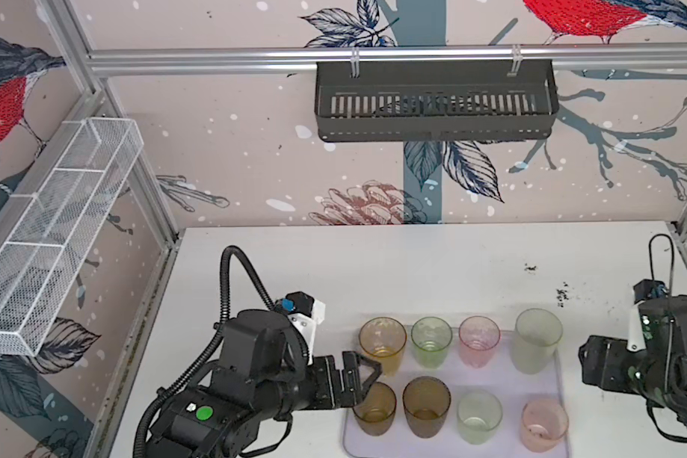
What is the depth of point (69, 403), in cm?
92.1
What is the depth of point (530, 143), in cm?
111.7
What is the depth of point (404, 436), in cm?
91.6
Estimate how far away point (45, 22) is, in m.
0.866
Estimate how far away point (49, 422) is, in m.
0.869
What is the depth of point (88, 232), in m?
0.803
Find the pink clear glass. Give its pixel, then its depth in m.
(480, 337), 1.019 m
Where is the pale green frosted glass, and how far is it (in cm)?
(537, 332), 93.1 cm
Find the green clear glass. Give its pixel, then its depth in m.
(431, 337), 1.002 m
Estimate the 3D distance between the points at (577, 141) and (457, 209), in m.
0.292
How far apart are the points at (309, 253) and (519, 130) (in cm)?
54.6
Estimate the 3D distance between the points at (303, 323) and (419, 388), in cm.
27.9
